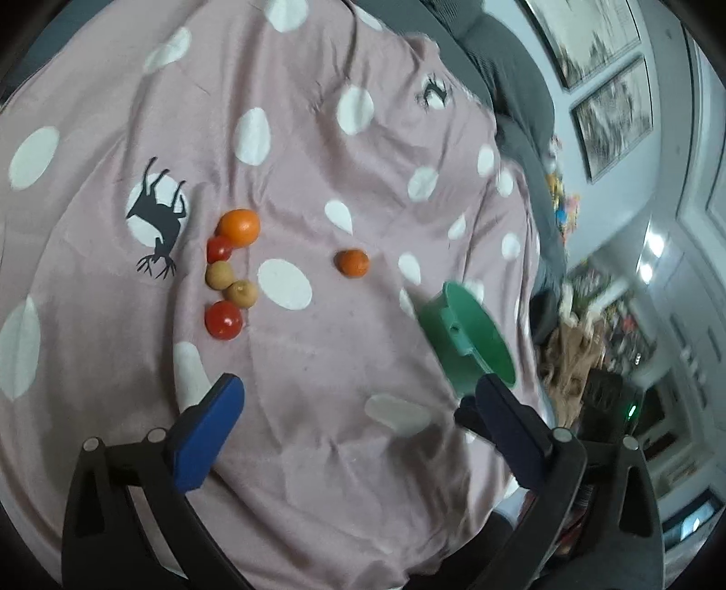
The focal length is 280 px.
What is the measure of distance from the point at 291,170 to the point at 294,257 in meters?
0.119

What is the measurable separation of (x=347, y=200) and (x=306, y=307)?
219 millimetres

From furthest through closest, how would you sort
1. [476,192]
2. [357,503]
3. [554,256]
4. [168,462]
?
[554,256] → [476,192] → [357,503] → [168,462]

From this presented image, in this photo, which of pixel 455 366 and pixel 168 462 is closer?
pixel 168 462

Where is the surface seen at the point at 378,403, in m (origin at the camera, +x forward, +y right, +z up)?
(0.263, 0.014, -0.106)

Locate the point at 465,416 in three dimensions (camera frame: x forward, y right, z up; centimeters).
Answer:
(19.1, 7.9, -9.2)

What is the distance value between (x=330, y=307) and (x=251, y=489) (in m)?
0.225

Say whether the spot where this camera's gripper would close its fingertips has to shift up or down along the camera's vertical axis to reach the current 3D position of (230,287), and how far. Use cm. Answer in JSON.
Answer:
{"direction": "up", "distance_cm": 4.3}

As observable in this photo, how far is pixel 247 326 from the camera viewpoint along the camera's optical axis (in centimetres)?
22.4

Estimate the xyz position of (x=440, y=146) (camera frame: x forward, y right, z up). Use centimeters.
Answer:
(42.8, 13.7, 26.6)

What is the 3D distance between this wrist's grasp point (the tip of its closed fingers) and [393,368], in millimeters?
198

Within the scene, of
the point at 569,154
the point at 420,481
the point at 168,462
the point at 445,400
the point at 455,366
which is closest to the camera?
the point at 168,462

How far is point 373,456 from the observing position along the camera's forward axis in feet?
0.639

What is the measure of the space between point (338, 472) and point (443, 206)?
20.54 inches

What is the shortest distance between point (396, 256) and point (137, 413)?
0.496m

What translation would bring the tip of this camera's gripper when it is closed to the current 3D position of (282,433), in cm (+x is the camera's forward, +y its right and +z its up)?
(2.9, -5.2, -5.3)

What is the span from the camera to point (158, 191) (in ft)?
0.608

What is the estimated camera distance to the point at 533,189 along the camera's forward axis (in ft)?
2.591

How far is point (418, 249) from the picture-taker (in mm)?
579

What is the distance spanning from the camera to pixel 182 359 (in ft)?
0.450

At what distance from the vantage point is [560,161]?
83.4cm

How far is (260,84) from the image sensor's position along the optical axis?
24.1 cm

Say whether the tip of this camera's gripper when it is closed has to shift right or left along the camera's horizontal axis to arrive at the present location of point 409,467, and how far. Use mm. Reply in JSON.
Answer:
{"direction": "right", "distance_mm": 43}

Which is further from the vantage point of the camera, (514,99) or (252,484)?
(514,99)

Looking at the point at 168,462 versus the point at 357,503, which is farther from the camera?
the point at 357,503

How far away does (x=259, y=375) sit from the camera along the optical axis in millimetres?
200

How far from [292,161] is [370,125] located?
12.8cm
